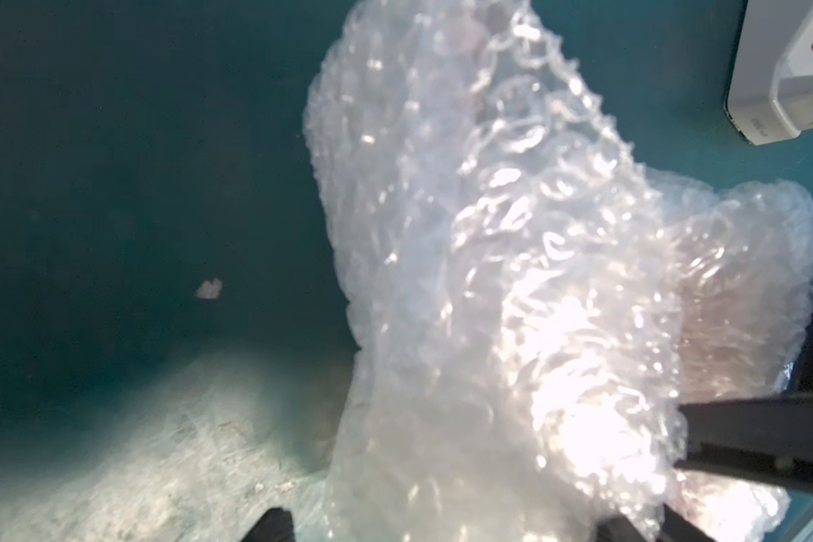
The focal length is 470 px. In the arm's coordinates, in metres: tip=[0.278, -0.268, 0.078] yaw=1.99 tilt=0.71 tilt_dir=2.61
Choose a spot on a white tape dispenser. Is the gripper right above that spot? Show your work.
White tape dispenser: pixel (794, 26)
Going straight down, the gripper lands at: (326, 383)
Gap right in the image: about 0.250 m
Gap up in the image: about 0.137 m
Image right, in the arm's axes = (cos(yaw), sin(yaw)) = (cos(1.99), sin(1.99)) = (-0.407, 0.913)
Image up, in the arm's axes = (-sin(yaw), cos(yaw)) = (-0.913, -0.407)
Move = gap right * image right + gap up * image up = 0.250 * (-0.407, 0.913) + 0.137 * (-0.913, -0.407) = (-0.227, 0.172) m
Goal = tip + move = (0.278, -0.268) + (-0.227, 0.172) = (0.051, -0.096) m
Distance to move = sqrt((-0.227)^2 + 0.172^2) = 0.285 m
Lined up (within 0.02 m)? 0.285 >= 0.02, so no
